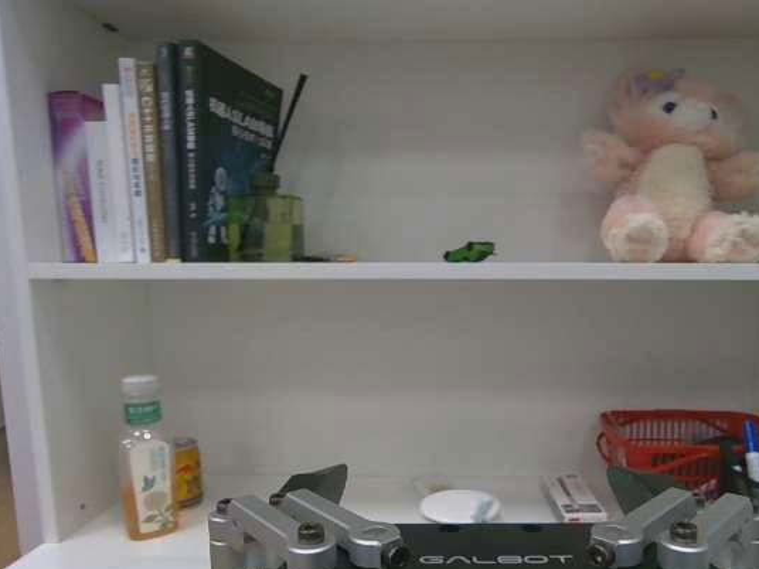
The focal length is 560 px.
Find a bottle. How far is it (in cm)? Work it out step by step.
Location: (146, 453)
Opposite edges: (141, 375), (150, 537)
Size in pixels = √((150 - 141)² + (537 - 375)²) = 162 px
True size ≈ 20.8 cm
Depth = focal length · true size / size in pixels = 560 · 20.8 / 162 = 71.9 cm
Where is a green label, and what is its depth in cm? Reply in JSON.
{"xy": [138, 414], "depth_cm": 69.2}
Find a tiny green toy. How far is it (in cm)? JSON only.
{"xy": [477, 251], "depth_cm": 75.1}
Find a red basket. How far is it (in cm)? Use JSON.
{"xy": [666, 452], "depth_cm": 71.4}
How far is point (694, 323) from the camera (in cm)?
87.4
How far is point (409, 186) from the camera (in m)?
0.853
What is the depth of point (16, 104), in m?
0.626
